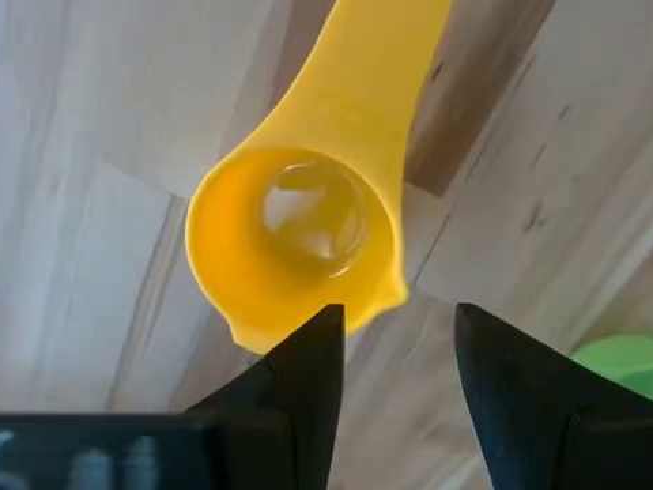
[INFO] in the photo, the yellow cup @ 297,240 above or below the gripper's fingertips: above
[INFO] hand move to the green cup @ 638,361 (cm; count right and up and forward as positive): [+9.4, -4.1, +4.5]
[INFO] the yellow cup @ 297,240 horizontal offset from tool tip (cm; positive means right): -3.8
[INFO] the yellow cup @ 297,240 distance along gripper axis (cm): 7.6
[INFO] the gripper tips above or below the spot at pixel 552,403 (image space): above
